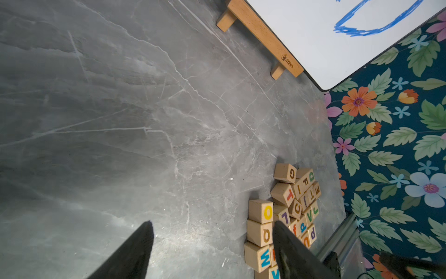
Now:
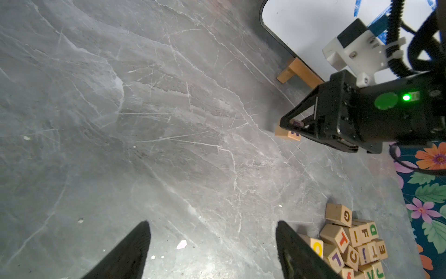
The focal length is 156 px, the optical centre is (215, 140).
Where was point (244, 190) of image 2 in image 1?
[189, 174]
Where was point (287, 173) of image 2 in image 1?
[237, 142]
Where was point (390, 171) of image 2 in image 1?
[324, 118]
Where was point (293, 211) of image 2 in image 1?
[245, 179]
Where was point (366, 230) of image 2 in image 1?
[306, 179]
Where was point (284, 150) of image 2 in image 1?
[231, 117]
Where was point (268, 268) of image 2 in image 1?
[223, 244]
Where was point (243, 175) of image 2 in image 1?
[185, 158]
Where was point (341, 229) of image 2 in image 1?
[288, 186]
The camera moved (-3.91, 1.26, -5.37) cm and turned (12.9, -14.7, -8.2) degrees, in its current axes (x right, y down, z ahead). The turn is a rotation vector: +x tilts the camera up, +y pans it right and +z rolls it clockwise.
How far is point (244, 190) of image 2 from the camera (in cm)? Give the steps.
Same point in image 1: (189, 174)
Lens distortion: small
Without the rotation = (189, 174) rotated by (-12.9, 14.7, 8.2) degrees = (221, 211)
Disparity in x = 221 - 244 = -23 px
Pixels from centre = 221 - 215 = 6 px
Depth = (focal length * move right - pixels from centre * move ahead) / disparity = (156 * (-3.91) - 6 * (-5.37)) / (-23) = (-609.96 - (-32.22)) / (-23) = -577.74 / (-23) = 25.1 cm
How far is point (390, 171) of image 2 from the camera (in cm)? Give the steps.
Same point in image 1: (324, 118)
Lens distortion: small
Without the rotation = (324, 118) rotated by (-12.9, 14.7, 8.2) degrees = (399, 176)
Disparity in x = 399 - 390 = 9 px, too small to triangulate
Depth by eye ≈ 45.0 cm
